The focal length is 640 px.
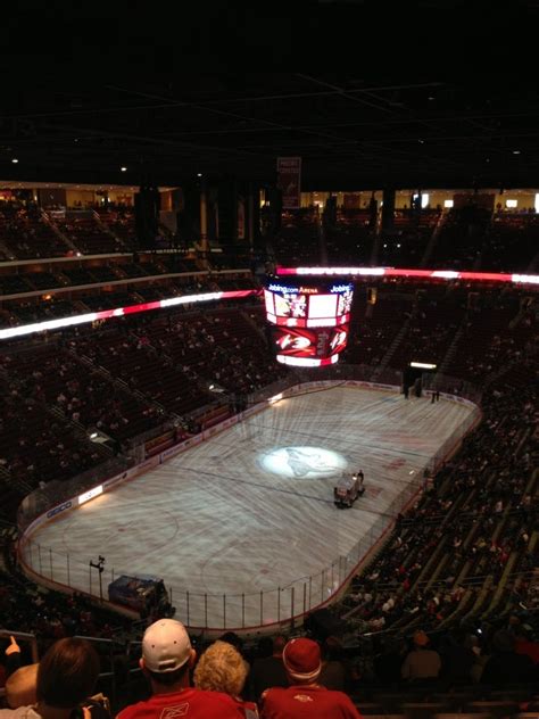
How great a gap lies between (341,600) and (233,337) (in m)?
31.1

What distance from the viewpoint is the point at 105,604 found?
18.9m

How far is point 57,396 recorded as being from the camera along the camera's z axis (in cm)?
3316

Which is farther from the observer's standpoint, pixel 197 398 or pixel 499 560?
pixel 197 398

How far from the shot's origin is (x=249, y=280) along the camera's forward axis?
179 ft

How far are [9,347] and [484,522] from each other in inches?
1055

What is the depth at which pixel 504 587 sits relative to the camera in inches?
650

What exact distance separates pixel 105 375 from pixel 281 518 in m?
16.2

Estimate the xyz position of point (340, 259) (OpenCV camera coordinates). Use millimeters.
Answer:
(6531, -9143, 59188)

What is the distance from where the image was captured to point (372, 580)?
19391 millimetres

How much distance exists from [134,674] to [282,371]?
3655cm

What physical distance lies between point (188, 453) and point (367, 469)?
9101 mm

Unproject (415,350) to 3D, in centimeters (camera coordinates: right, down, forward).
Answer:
(1083, -63, 4775)

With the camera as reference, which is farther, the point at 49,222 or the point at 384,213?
the point at 49,222

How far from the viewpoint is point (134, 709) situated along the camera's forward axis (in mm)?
2613

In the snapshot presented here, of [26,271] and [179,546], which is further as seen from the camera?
[26,271]

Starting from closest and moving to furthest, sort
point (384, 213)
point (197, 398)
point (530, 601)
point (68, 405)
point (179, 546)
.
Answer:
point (530, 601)
point (179, 546)
point (384, 213)
point (68, 405)
point (197, 398)

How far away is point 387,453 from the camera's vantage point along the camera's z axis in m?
32.3

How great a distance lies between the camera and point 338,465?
3080 cm

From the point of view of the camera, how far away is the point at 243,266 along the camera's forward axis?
158 feet

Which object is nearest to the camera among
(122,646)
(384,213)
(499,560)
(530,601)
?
(122,646)

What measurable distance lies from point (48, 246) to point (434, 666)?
133ft

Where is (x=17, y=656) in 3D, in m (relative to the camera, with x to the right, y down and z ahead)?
(-1.97, 2.33, 5.04)
